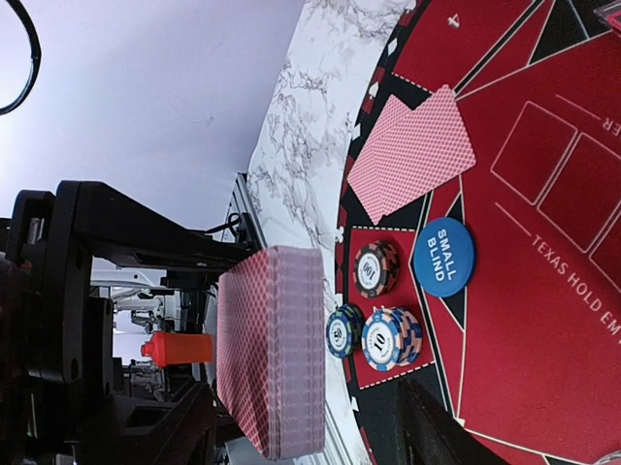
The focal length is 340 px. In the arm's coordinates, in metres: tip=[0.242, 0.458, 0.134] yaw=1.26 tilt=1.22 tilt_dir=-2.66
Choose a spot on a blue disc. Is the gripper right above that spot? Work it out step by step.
Blue disc: at (444, 256)
Going straight down, the gripper lands at: (305, 399)
Error right in the image ≈ -0.036 m (as if seen from straight overhead; perspective puts the point's pixel right of the landing spot)
Error up in the image ≈ 0.059 m
Image right, in the arm's axes = (cos(yaw), sin(yaw)) = (cos(1.26), sin(1.26)) = (0.306, 0.952)
Image up, in the arm's axes = (-sin(yaw), cos(yaw)) = (-0.952, 0.306)
Move = error right * image right + error up * image up = -0.036 * (0.306, 0.952) + 0.059 * (-0.952, 0.306) = (-0.067, -0.016) m
New position = tip + move = (0.242, 0.458) + (-0.067, -0.016) = (0.175, 0.442) m
Length of the move = sqrt((-0.067)^2 + (-0.016)^2) = 0.069 m
Lined up (within 0.02 m)? 0.069 >= 0.02, so no
